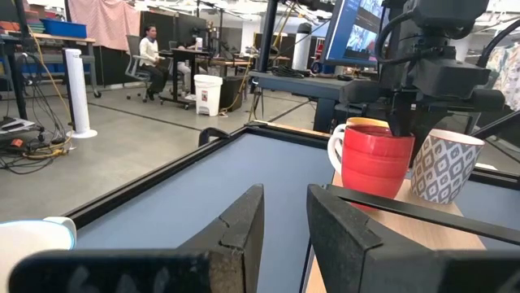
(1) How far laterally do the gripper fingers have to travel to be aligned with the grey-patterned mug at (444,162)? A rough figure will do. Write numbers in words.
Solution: Ten inches to the right.
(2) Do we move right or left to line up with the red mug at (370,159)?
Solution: Right.
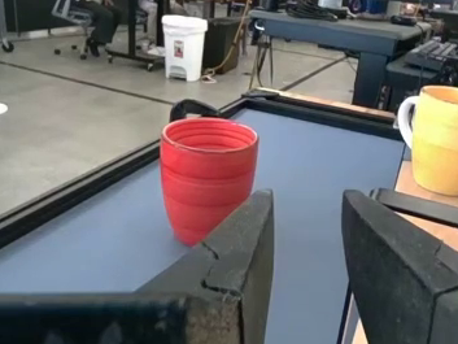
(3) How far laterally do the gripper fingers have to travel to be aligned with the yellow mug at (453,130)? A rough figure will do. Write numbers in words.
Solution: Seven inches to the right.
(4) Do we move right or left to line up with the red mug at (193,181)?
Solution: Left.
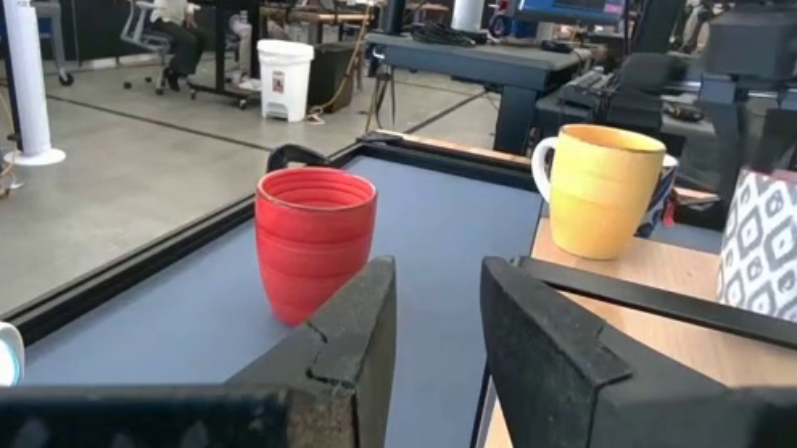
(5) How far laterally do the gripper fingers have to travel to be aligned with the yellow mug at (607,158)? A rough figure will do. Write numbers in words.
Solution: Six inches to the right.
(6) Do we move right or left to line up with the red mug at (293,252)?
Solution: Left.
